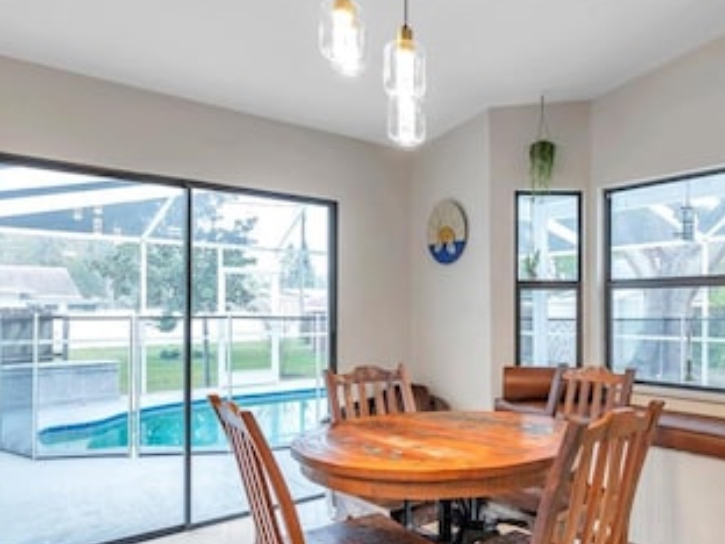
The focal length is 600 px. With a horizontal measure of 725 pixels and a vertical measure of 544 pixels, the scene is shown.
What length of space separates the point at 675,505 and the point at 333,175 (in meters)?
3.13

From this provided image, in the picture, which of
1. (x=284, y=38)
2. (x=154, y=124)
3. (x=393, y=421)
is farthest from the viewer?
(x=154, y=124)

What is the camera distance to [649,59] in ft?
11.1

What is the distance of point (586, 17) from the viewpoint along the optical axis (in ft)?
9.69

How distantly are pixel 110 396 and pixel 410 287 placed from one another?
82.3 inches

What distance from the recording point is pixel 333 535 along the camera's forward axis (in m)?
2.19

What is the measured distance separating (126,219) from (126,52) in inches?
37.0

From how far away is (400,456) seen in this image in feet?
6.29

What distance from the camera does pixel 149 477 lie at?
4.25 metres

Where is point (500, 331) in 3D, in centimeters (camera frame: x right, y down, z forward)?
(96, 41, 396)

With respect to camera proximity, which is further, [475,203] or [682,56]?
[475,203]

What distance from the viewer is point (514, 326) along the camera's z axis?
3.97 m

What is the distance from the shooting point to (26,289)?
3666mm

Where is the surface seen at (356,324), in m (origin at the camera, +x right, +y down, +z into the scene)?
(0.01, 0.40, 4.57)

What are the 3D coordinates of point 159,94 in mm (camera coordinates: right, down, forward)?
(-1078, -999, 3936)

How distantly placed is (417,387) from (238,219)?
1.69 m

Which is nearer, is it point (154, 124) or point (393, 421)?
point (393, 421)

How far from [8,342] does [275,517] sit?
90.2 inches

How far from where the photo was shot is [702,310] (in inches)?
129

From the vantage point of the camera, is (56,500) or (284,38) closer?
(284,38)

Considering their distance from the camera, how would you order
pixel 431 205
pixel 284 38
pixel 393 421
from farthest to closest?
1. pixel 431 205
2. pixel 284 38
3. pixel 393 421

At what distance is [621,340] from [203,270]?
2.73 metres

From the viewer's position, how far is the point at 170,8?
10.1 ft
